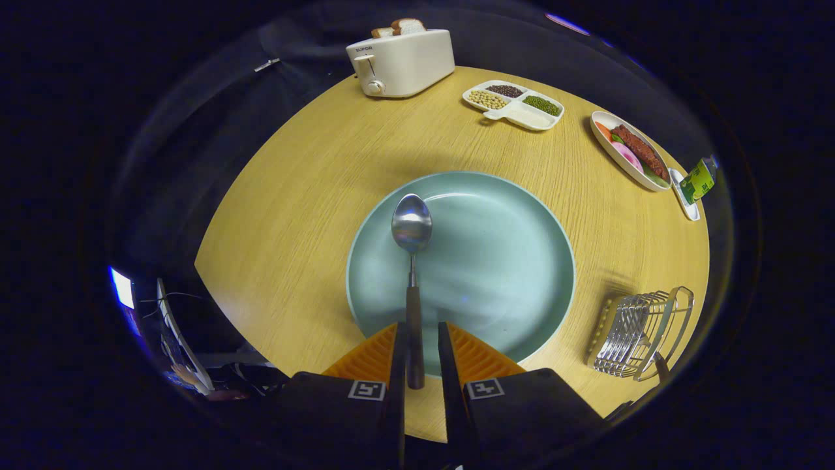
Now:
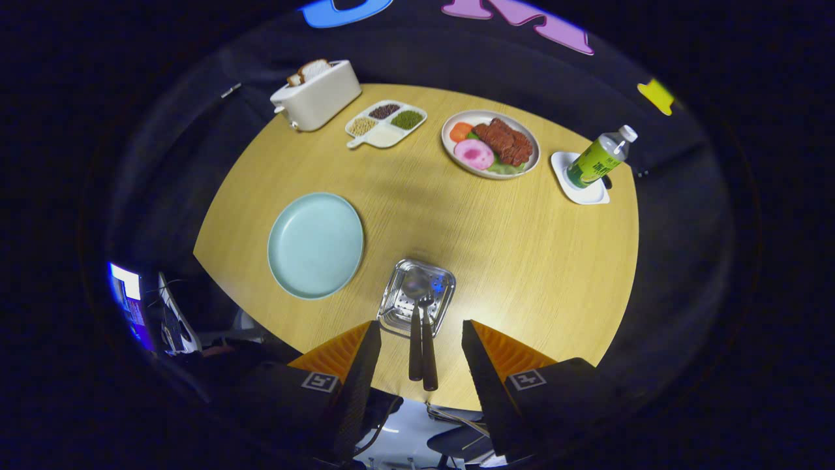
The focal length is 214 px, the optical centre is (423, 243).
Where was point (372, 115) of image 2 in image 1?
[493, 91]
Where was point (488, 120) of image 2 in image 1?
[616, 126]
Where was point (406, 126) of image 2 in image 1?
[549, 112]
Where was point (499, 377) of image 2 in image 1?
on the gripper
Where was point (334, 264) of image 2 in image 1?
[515, 313]
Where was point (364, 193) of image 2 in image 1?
[537, 187]
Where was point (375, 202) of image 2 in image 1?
[559, 204]
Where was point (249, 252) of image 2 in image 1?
[290, 280]
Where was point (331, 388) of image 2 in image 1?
on the gripper
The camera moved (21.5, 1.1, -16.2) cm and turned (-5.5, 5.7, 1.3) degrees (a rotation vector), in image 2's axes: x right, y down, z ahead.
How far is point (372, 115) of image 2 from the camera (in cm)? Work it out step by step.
Same point in image 1: (493, 91)
Lens distortion: too large to triangulate
Depth ≈ 41.0 cm
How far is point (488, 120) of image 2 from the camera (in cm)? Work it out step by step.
Same point in image 1: (616, 126)
Lens distortion: too large to triangulate
Depth ≈ 39.6 cm
